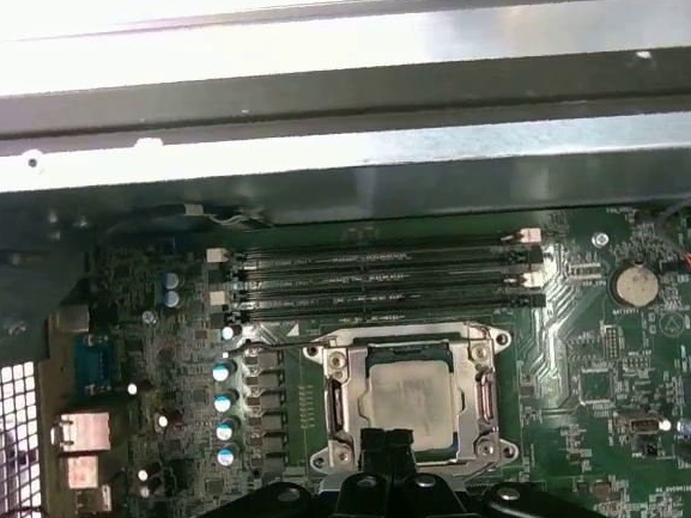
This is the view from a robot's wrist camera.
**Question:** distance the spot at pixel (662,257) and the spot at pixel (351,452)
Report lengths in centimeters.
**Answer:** 18.1cm.

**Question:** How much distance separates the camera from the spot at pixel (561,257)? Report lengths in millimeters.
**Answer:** 233mm.

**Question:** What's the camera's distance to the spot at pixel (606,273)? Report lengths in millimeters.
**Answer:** 232mm.

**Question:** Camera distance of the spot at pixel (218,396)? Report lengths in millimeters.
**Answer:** 229mm.

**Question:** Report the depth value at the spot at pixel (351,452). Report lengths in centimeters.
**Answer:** 22.7cm.

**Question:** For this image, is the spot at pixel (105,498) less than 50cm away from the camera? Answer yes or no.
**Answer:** Yes.

